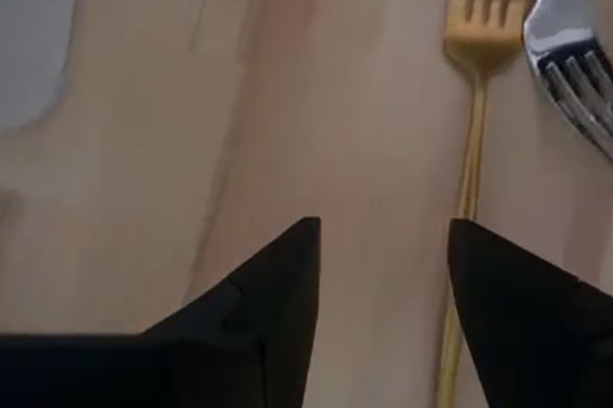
Q: After flipping this image so left swaps with right, is the silver fork at x=578, y=78 on the right or left? Return JSON.
A: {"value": "left"}
Q: To move the silver fork at x=578, y=78 toward the middle of the image, do I slide it left or right? Return JSON.
A: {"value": "left"}
Q: Would pulling the gold fork at x=490, y=0 to the right bring it closer to the centre of the photo? Return JSON.
A: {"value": "no"}
Q: If you read the image row by row starting at the bottom edge, which of the gold fork at x=490, y=0 or the silver fork at x=578, y=78 comes up first? Return JSON.
A: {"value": "the silver fork"}
